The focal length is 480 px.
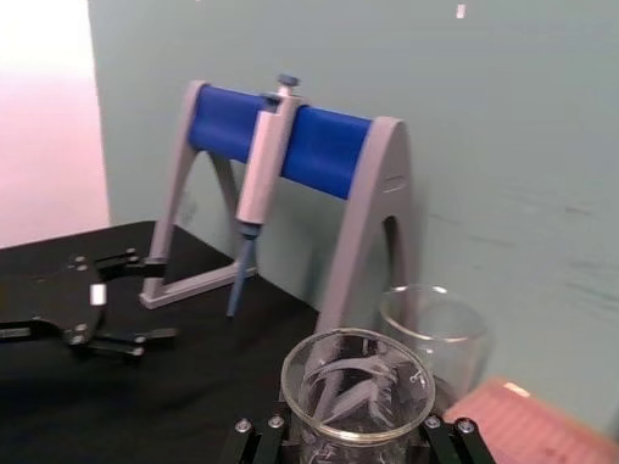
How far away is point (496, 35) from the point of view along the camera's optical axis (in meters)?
0.382

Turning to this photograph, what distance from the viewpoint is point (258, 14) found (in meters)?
0.589

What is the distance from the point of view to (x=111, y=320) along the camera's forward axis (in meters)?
0.570

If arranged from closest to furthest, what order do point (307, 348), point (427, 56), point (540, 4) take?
point (307, 348)
point (540, 4)
point (427, 56)

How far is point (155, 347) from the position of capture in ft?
1.224

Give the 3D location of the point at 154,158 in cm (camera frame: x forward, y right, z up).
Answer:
(88.4, -28.2, 13.3)

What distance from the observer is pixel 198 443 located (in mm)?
405

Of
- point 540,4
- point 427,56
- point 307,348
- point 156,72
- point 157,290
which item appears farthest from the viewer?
point 156,72

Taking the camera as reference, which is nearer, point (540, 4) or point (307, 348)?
point (307, 348)

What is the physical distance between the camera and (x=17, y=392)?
1.470 ft

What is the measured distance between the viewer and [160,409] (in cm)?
43.8

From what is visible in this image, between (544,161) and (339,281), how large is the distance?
191 mm

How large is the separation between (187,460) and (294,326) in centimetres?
22.1

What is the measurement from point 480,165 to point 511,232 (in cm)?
6.4

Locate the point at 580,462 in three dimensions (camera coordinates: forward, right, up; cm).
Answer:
(34.3, 20.0, -17.0)

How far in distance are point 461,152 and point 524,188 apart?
0.066 metres

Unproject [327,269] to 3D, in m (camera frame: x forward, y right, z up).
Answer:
(0.596, 0.022, -0.047)

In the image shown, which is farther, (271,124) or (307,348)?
(271,124)

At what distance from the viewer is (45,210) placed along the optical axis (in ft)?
3.363

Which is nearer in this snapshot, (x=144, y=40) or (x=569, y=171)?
(x=569, y=171)

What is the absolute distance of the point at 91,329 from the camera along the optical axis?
354mm

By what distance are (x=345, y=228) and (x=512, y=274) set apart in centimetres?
15.8

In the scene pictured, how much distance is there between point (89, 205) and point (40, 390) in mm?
706
